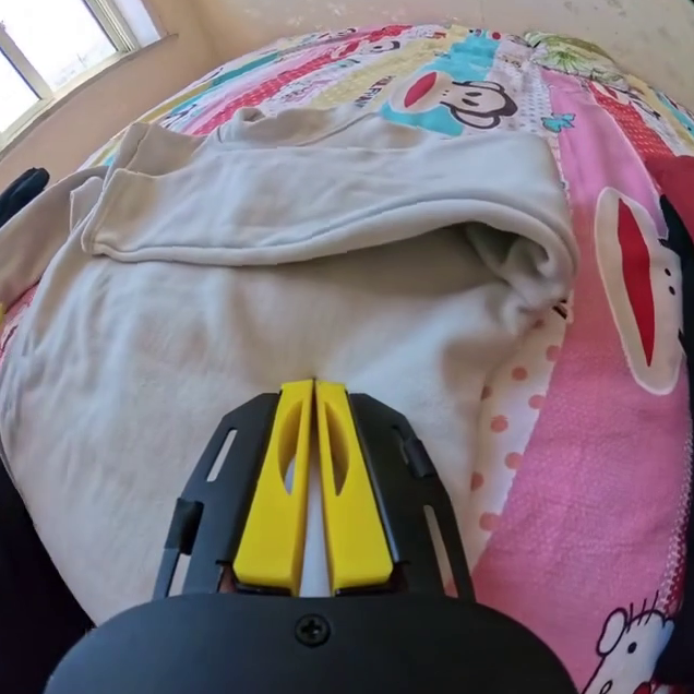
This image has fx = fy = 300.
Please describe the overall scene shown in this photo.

A pale long-sleeved garment lies on a bed with a colourful cover printed with cartoon characters, and one of its sleeves is folded across it. A black gripper with yellow fingers extends into view from the bottom of the photo. A window is visible in the upper left corner, beside plain, light-coloured walls.

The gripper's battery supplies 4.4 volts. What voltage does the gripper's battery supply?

4.4 volts

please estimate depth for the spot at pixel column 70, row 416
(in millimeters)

216

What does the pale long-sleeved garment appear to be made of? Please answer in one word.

Fabric

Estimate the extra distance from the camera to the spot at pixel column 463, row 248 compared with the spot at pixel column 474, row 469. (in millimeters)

74

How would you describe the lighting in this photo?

The scene is lit by daylight, and the window appears very bright.

